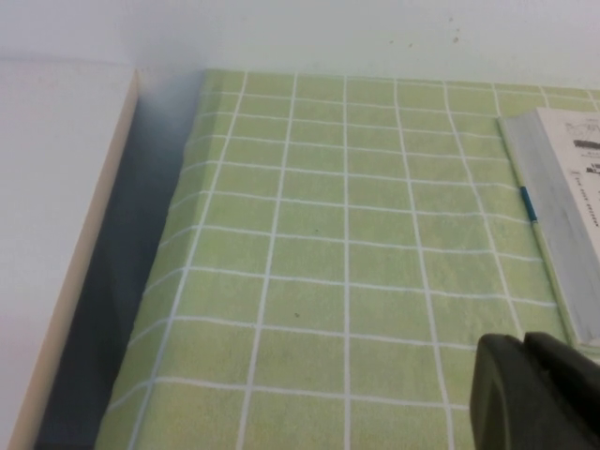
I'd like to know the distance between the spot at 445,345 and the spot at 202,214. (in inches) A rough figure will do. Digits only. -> 7
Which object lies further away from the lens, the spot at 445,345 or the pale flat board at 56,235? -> pale flat board at 56,235
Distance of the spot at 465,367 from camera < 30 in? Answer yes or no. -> Yes
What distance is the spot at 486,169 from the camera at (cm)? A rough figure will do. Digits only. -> 46
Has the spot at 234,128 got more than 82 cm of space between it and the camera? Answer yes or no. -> No
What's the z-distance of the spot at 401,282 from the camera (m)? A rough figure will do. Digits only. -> 0.35
